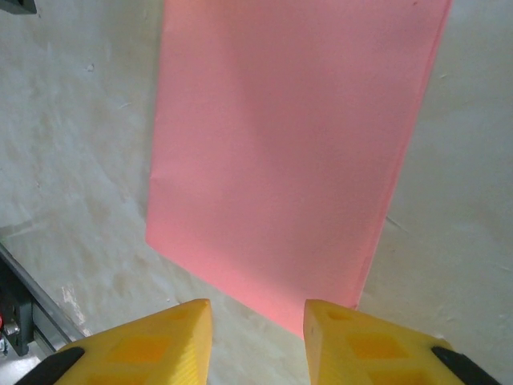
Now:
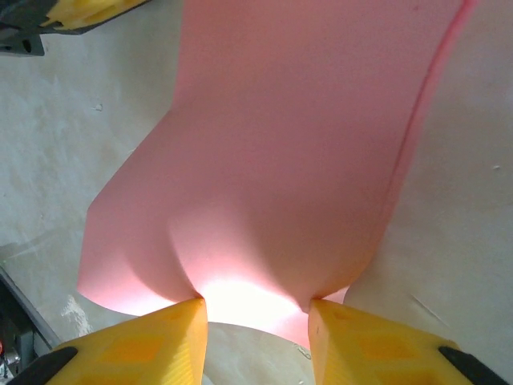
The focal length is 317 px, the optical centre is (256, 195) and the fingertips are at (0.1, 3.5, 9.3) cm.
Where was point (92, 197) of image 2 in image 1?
[87, 157]
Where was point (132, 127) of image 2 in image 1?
[123, 84]
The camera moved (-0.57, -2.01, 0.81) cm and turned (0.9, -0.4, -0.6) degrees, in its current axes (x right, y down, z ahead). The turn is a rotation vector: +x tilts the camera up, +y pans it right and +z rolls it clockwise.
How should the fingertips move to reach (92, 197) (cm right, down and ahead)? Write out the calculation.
Same point in image 1: (87, 157)
Lens distortion: small
Corrected for the turn = (87, 157) rotated by (-0.9, 0.4, 0.6) degrees = (91, 160)
Disparity in y = 160 - 197 = -37 px
Pixels from centre = 160 - 195 = -35 px
Depth = (focal length * move down - pixels from centre * move ahead) / disparity = (317 * (-2.01) - (-35) * 0.81) / (-37) = (-637.17 - (-28.35)) / (-37) = -608.82 / (-37) = 16.5 cm
Right of the camera = (x - centre x) * depth / focal length = (92 - 256) * 16.5 / 317 = -8.5 cm
Down from the camera = (y - centre y) * depth / focal length = (197 - 195) * 16.5 / 317 = 0.1 cm
Offset = (right, down, depth) - fingertips = (-8.5, 0.1, 16.5) - (0.1, 3.5, 9.3) = (-8.6, -3.4, 7.2) cm
Between the fingers? no
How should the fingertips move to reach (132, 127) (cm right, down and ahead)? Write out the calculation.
Same point in image 1: (123, 84)
Lens distortion: small
Corrected for the turn = (123, 84) rotated by (-0.9, 0.4, 0.6) degrees = (127, 89)
Disparity in y = 89 - 127 = -38 px
Pixels from centre = 89 - 195 = -106 px
Depth = (focal length * move down - pixels from centre * move ahead) / disparity = (317 * (-2.01) - (-106) * 0.81) / (-38) = (-637.17 - (-85.86)) / (-38) = -551.31 / (-38) = 14.5 cm
Right of the camera = (x - centre x) * depth / focal length = (132 - 256) * 14.5 / 317 = -5.7 cm
Down from the camera = (y - centre y) * depth / focal length = (127 - 195) * 14.5 / 317 = -3.1 cm
Offset = (right, down, depth) - fingertips = (-5.7, -3.1, 14.5) - (0.1, 3.5, 9.3) = (-5.8, -6.6, 5.2) cm
Between the fingers? no
